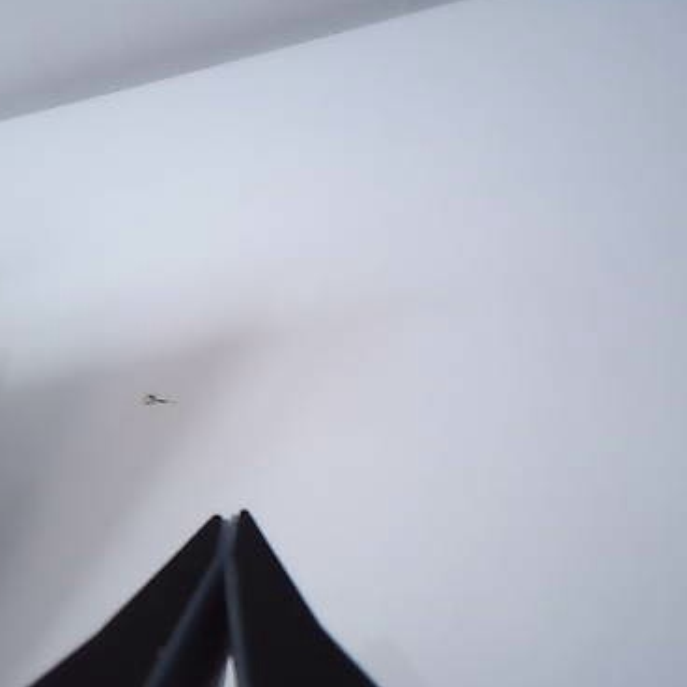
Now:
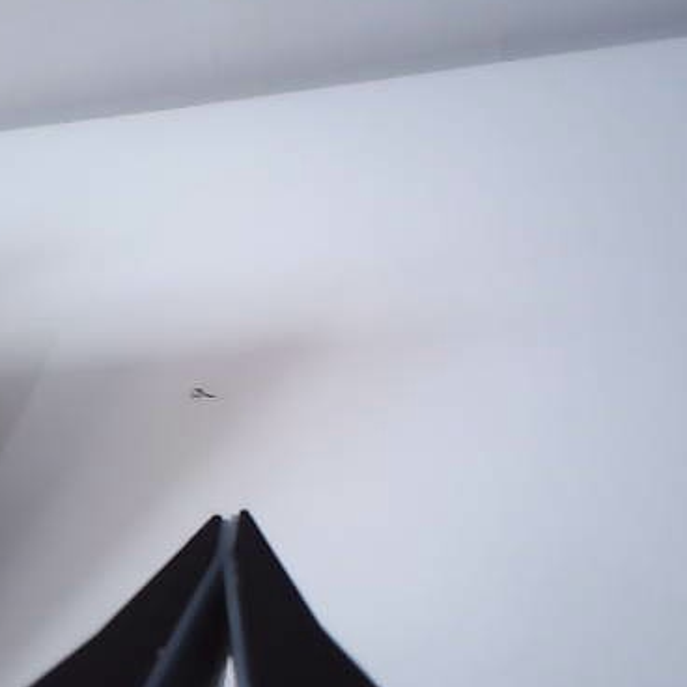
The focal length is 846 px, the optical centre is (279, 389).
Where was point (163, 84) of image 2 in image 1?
[81, 76]
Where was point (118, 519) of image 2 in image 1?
[89, 533]
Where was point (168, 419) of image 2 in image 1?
[125, 428]
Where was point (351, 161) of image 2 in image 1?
[274, 140]
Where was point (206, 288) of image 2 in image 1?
[147, 290]
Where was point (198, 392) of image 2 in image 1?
[151, 399]
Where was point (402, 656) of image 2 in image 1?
[358, 630]
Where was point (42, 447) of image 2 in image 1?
[9, 470]
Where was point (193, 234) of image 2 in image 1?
[128, 234]
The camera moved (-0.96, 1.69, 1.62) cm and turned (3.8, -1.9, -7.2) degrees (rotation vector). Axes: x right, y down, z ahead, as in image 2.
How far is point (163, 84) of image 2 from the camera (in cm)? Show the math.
Same point in image 1: (81, 76)
Lens distortion: small
With the camera's turn undone = (81, 76) rotated by (-3.8, 1.9, 7.2) degrees = (150, 120)
Shift in y = 120 - 84 = 36 px
Pixels from centre = 120 - 389 = -269 px
Depth = (focal length * move down - pixels from centre * move ahead) / shift = (846 * 1.69 - (-269) * 1.62) / 36 = (1429.74 - (-435.78)) / 36 = 1865.52 / 36 = 51.8 cm
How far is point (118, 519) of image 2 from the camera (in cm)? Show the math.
Same point in image 1: (89, 533)
Lens distortion: small
With the camera's turn undone = (89, 533) rotated by (-3.8, 1.9, 7.2) degrees = (96, 567)
Shift in y = 567 - 519 = 48 px
Pixels from centre = 567 - 389 = 178 px
Depth = (focal length * move down - pixels from centre * move ahead) / shift = (846 * 1.69 - 178 * 1.62) / 48 = (1429.74 - 288.36) / 48 = 1141.38 / 48 = 23.8 cm
